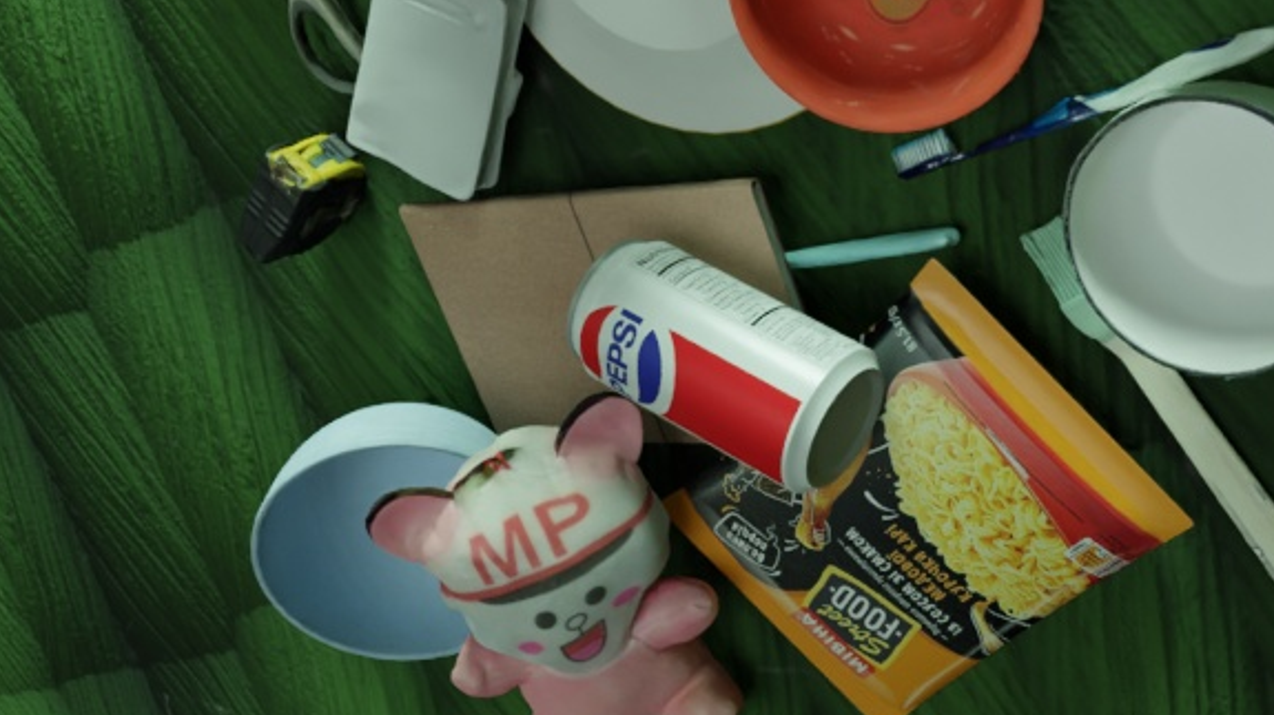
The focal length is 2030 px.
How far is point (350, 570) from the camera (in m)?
1.026
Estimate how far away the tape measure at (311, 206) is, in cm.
104.2
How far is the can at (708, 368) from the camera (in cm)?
90.0
